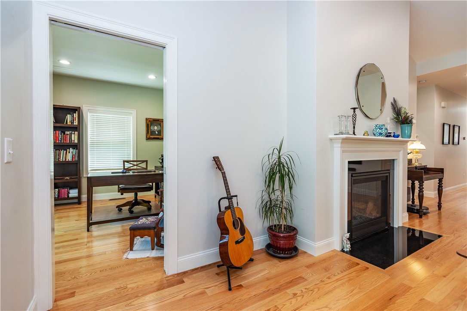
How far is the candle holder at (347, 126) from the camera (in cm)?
233.1
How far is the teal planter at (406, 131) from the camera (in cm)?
300.9
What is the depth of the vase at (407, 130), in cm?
300.9
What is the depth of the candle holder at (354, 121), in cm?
240.2
